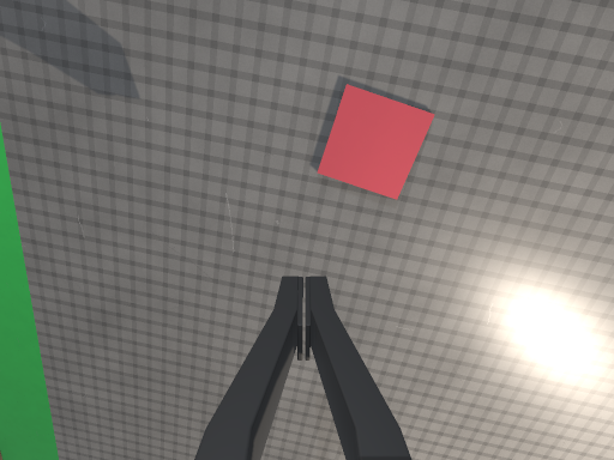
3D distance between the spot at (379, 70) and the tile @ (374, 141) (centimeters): 4.1
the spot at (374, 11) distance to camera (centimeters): 17.6
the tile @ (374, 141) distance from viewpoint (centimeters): 19.7
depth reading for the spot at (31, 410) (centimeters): 138.6
